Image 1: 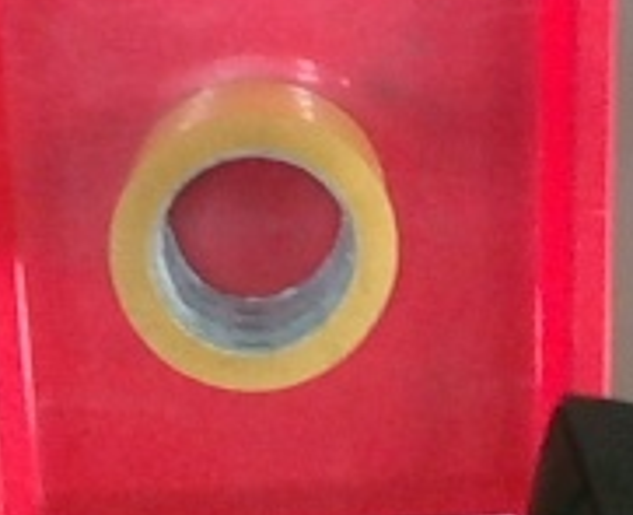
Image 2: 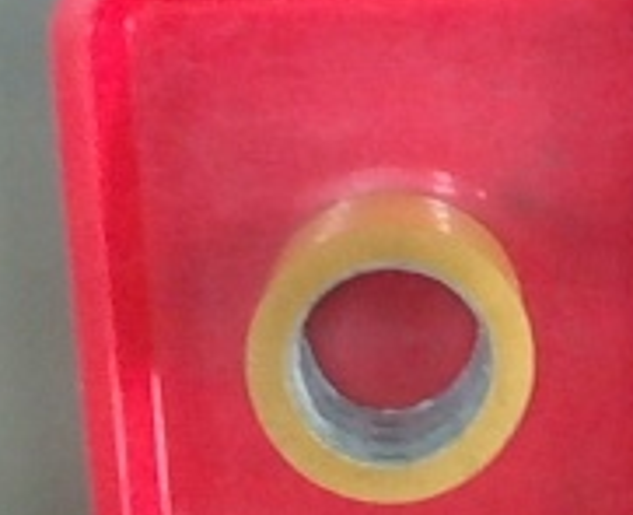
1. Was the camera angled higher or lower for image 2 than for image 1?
higher
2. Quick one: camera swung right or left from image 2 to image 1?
right
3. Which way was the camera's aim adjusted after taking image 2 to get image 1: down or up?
down
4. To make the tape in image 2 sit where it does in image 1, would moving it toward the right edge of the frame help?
no
